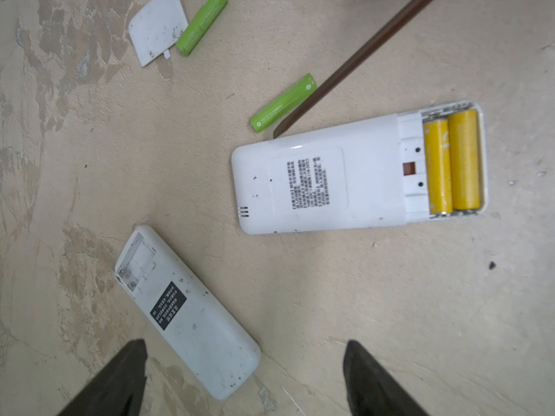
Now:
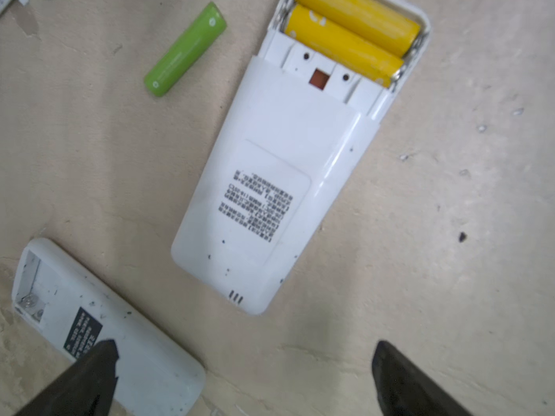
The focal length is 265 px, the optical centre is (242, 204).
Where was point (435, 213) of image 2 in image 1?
[469, 243]
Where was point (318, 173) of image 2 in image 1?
[377, 200]
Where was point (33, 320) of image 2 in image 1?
[128, 289]
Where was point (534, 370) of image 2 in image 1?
[553, 389]
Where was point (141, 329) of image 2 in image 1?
[215, 307]
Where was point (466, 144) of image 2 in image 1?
[497, 193]
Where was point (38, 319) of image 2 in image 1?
[131, 288]
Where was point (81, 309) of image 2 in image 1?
[172, 283]
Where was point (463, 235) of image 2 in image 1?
[492, 264]
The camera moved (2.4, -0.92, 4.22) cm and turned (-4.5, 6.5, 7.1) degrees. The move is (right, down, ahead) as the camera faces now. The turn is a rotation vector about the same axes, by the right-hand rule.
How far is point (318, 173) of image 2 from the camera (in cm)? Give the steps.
Match in image 1: (377, 200)
Lens distortion: small
Without the rotation = (377, 200) rotated by (4.5, -6.5, -7.1) degrees = (339, 166)
Disparity in x = 339 - 318 = 21 px
Pixels from centre = 339 - 242 = 97 px
Depth = (focal length * move right - pixels from centre * move ahead) / disparity = (265 * 2.4 - 97 * 4.22) / 21 = (636 - 409.34) / 21 = 226.66 / 21 = 10.8 cm
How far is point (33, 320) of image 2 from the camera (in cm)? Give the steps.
Match in image 1: (128, 289)
Lens distortion: small, but non-square pixels can throw off triangulation
Depth by eye ≈ 16.9 cm
